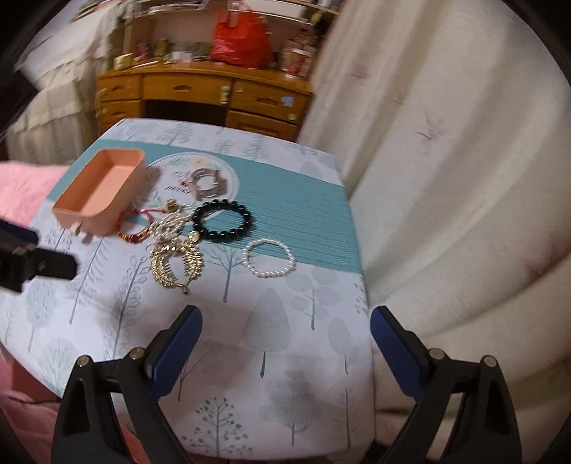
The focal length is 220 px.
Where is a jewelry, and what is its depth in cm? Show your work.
Location: (250, 245)
Edge pixels: (243, 258), (294, 258)
Size in pixels = 294 - 243 = 51 px
True size ≈ 7.8 cm
Distance from the camera = focal length × true size / size in pixels = 220 × 7.8 / 51 = 33.6 cm
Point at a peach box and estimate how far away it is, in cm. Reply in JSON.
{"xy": [110, 181], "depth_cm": 30.6}
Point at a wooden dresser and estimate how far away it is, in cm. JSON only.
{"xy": [264, 102], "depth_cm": 81.7}
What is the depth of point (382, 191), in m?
0.33
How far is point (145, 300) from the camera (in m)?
0.23
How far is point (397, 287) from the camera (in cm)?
27.8
